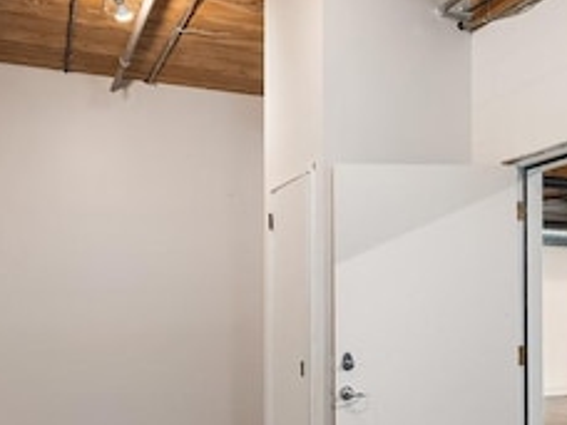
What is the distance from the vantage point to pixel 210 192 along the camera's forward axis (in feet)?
21.7

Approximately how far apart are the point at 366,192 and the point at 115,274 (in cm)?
321

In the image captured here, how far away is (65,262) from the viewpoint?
6283 millimetres

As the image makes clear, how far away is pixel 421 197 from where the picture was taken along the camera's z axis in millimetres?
3623

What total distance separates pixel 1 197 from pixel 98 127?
84cm

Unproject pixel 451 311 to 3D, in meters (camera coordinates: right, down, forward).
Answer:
(0.77, 0.45, 3.56)

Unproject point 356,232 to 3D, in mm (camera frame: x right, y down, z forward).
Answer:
(338, 93, 3609)

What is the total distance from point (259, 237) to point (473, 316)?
3303 millimetres

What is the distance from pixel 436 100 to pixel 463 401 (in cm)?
148

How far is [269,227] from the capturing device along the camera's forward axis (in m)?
4.58

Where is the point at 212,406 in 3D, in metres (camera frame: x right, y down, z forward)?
(-0.53, 1.53, 6.36)

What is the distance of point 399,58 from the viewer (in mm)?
3915

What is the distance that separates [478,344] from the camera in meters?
3.54

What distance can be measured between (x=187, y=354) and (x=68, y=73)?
2.21 metres

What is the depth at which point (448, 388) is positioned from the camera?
351 centimetres

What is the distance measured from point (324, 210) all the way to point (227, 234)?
2894 mm

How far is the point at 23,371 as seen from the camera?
20.0ft

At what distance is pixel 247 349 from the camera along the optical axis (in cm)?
649
